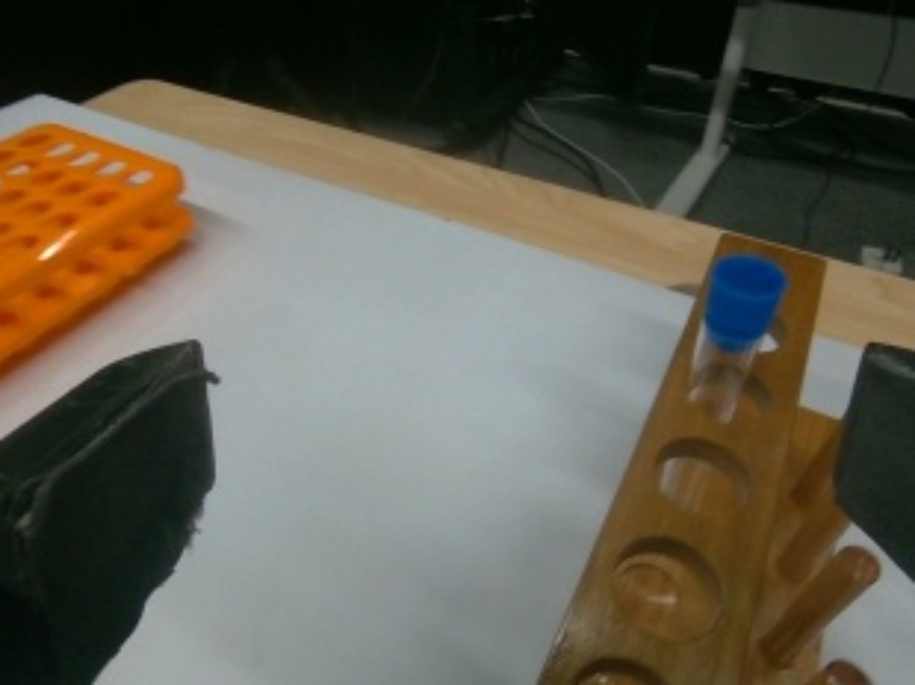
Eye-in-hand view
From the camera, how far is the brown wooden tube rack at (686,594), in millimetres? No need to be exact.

Approximately 135 millimetres.

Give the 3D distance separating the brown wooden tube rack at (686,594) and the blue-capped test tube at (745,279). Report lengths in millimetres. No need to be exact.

roughly 71 millimetres

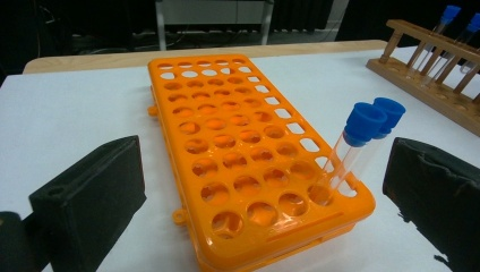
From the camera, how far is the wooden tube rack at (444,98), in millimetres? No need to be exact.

Approximately 378 millimetres.

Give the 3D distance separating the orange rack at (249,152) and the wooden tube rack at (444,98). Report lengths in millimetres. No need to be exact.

roughly 371 millimetres

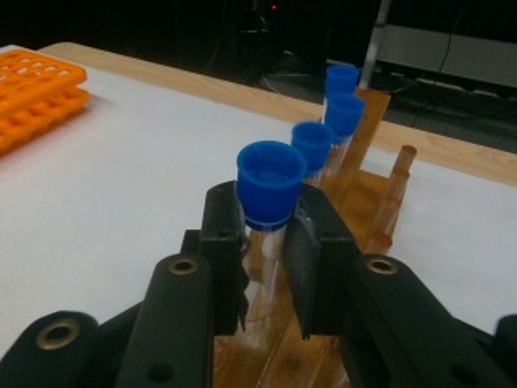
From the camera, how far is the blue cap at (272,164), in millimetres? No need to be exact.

Approximately 88 millimetres.

